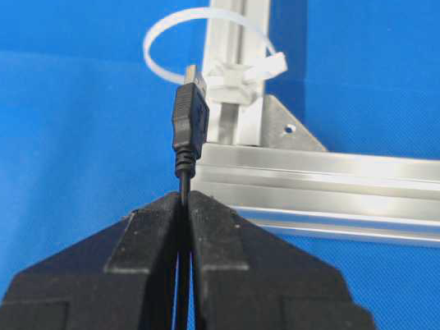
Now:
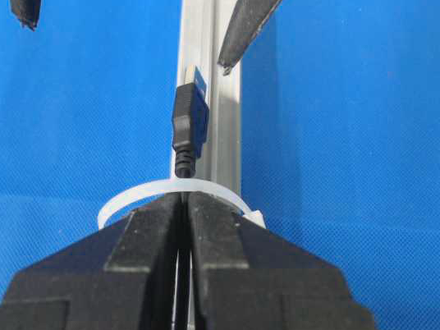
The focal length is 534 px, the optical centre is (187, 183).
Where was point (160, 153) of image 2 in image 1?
[198, 26]
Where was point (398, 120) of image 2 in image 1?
[416, 2]
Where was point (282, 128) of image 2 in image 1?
[309, 7]
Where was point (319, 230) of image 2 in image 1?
[337, 90]
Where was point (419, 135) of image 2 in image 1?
[434, 15]
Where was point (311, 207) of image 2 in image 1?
[331, 72]
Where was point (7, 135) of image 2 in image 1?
[66, 10]
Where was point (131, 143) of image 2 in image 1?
hidden
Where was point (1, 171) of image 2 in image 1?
[60, 39]
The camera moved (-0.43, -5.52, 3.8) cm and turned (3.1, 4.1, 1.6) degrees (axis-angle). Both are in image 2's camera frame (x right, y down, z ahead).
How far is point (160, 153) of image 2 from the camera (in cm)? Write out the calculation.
Match in image 1: (198, 26)
Lens distortion: small
Corrected for the turn = (198, 26) rotated by (-3.1, -4.1, -1.6) degrees = (156, 57)
Disparity in y = 57 - 153 = -96 px
Pixels from centre = 57 - 183 = -126 px
Depth = (focal length * move down - pixels from centre * move ahead) / disparity = (534 * (-5.52) - (-126) * 3.8) / (-96) = (-2947.68 - (-478.8)) / (-96) = -2468.88 / (-96) = 25.7 cm
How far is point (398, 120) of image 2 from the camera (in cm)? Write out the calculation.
Match in image 1: (416, 2)
Lens distortion: small
Corrected for the turn = (416, 2) rotated by (-3.1, -4.1, -1.6) degrees = (364, 33)
Disparity in y = 33 - 120 = -87 px
Pixels from centre = 33 - 183 = -150 px
Depth = (focal length * move down - pixels from centre * move ahead) / disparity = (534 * (-5.52) - (-150) * 3.8) / (-87) = (-2947.68 - (-570)) / (-87) = -2377.68 / (-87) = 27.3 cm
